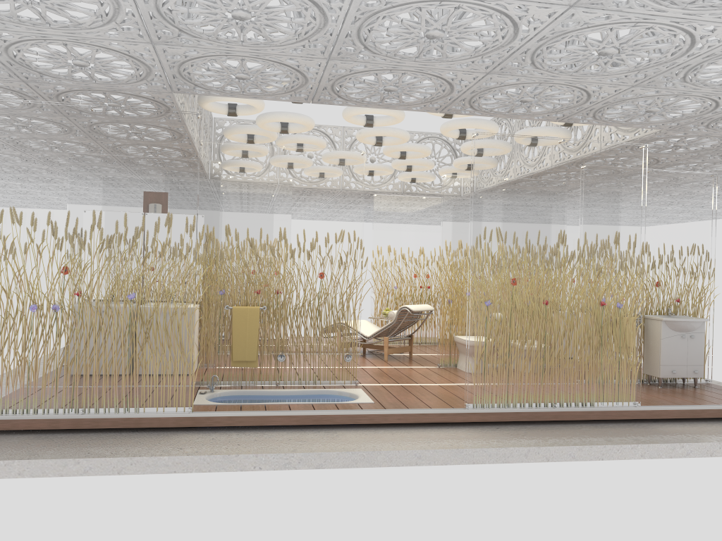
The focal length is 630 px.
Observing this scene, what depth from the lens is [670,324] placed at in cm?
726

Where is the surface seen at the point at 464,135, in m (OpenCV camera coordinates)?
(1.32, -1.71, 7.93)

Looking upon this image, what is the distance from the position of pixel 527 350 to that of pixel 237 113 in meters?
4.06

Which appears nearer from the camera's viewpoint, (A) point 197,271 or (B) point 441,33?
(B) point 441,33

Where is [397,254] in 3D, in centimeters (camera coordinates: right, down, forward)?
(63, -28, 1086)

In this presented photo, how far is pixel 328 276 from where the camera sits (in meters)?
6.87

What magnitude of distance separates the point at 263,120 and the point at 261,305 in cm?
224

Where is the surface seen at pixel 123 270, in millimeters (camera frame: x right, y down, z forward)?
(-2011, 3, 5299)

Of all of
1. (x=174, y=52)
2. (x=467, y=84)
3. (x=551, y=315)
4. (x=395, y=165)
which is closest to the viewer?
(x=174, y=52)

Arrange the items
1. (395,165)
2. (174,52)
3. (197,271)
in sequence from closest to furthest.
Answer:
1. (174,52)
2. (197,271)
3. (395,165)

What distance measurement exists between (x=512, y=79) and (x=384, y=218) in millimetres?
5990

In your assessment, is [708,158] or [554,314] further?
[708,158]

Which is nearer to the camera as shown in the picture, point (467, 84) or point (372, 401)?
point (467, 84)

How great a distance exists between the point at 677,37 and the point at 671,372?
4594mm

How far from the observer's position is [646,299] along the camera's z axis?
7.57m

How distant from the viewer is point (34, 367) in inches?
204

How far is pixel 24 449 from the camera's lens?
4785 millimetres

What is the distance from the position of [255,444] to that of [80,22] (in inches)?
131

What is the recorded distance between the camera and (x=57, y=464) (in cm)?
458

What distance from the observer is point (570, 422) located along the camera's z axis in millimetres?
6181

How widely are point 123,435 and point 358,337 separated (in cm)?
267

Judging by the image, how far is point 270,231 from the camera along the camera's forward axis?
22.2 feet

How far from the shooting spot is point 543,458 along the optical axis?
5268 mm
